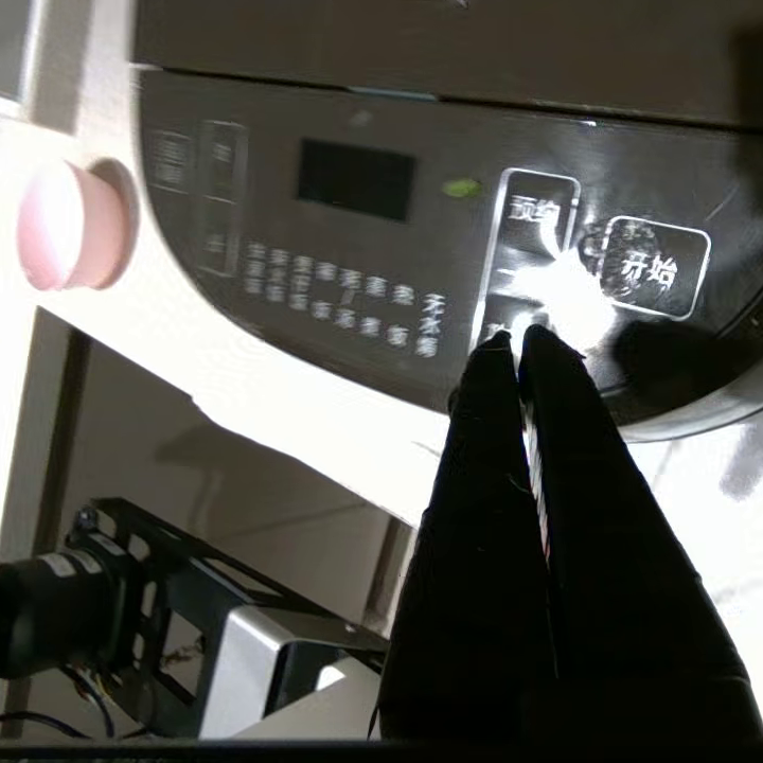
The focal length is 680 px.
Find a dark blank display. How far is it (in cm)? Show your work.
Position in the image: (353, 178)
Opposite edges: (350, 208), (360, 148)
Size in the image = √((360 − 350)² + (208 − 148)²) = 61 px
Physical size ≈ 1.5 cm
Distance from the camera = focal length × physical size / size in the image = 680 × 1.5 / 61 = 16.7 cm
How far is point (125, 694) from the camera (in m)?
0.538
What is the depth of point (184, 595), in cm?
51.6
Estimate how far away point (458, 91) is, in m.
0.156
